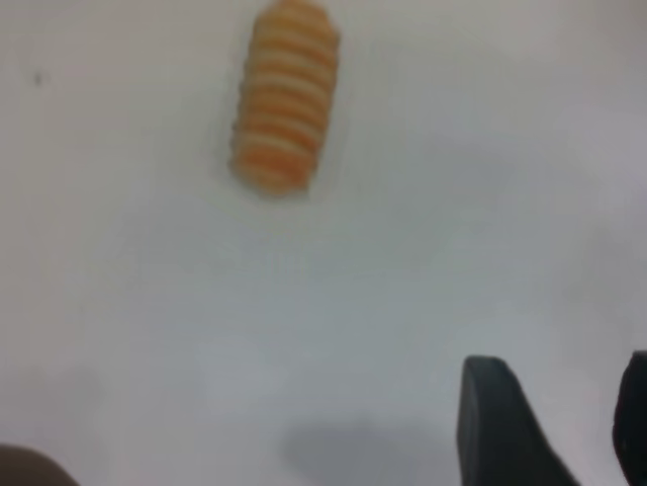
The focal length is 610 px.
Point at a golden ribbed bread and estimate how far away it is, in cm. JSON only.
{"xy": [290, 68], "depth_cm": 40.9}
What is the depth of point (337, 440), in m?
0.379
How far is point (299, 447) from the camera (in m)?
0.375
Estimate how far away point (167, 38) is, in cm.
45.0
